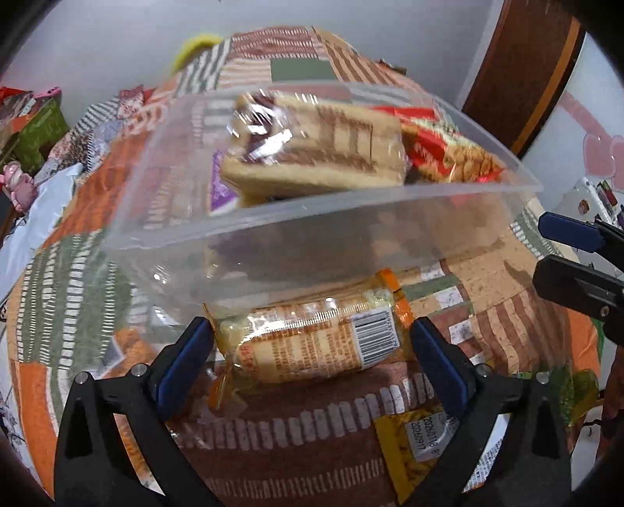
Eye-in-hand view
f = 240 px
i need the depth for the biscuit pack at (312, 343)
Report lengths in cm. Roughly is fine. Answer: 9 centimetres.
How far from the camera would you say point (514, 241) is, in cm? Roughly is fine. Answer: 17 centimetres.
Estimate the camera's range to point (234, 289). Report lengths in cm. Roughly is fine. Answer: 10 centimetres.
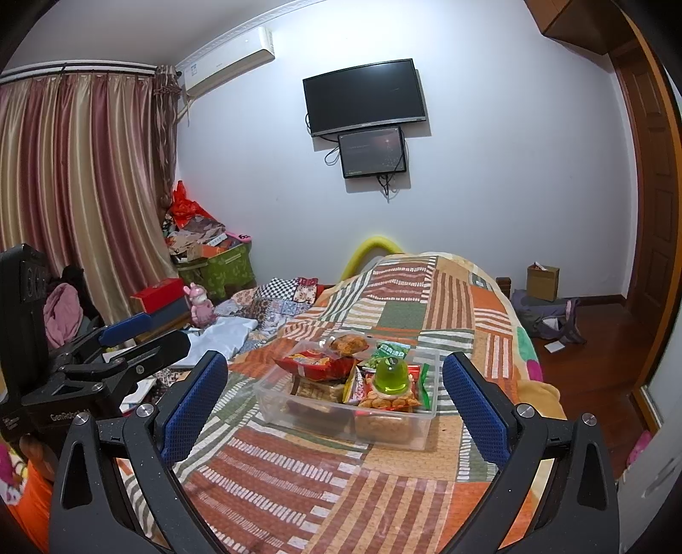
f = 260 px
i need the depth for the orange nut bag at (386, 401)
Report lengths in cm. Roughly is fine. Answer: 31 centimetres.
How far from the camera would you say the green jelly cup at (390, 375) is, in cm? Roughly is fine. Answer: 32 centimetres.
Estimate the camera's range to the red chip bag at (318, 365). Report lengths in cm. Roughly is fine. Answer: 33 centimetres.
